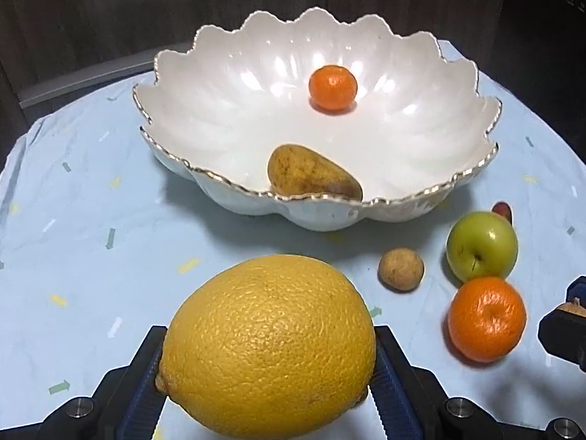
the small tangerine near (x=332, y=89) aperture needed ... 4.3 cm
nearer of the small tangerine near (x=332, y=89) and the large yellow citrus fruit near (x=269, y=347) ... the large yellow citrus fruit
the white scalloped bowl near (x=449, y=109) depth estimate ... 29.7 cm
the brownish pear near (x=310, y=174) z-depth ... 22.4 cm
